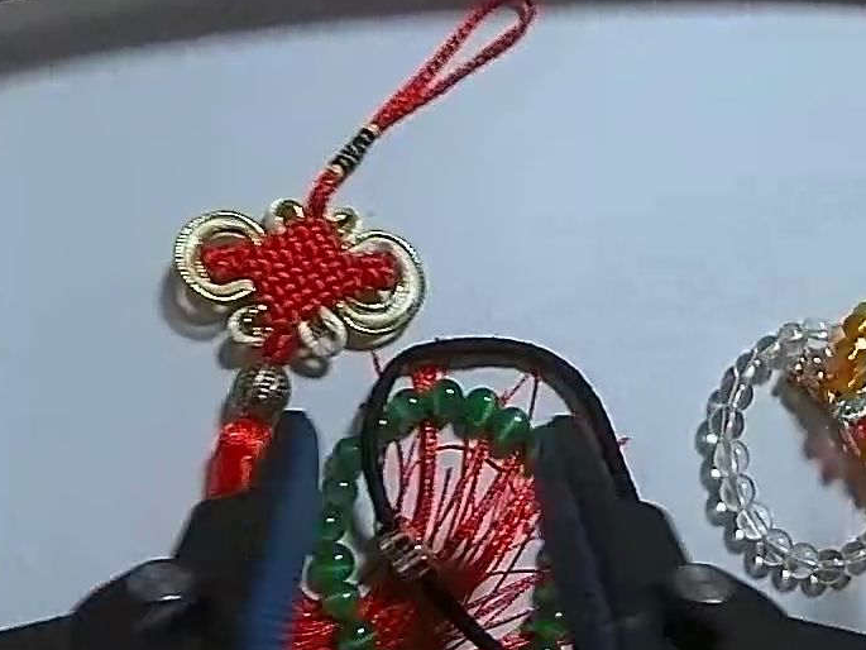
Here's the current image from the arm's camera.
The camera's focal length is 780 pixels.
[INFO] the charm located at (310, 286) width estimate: 0.047 m
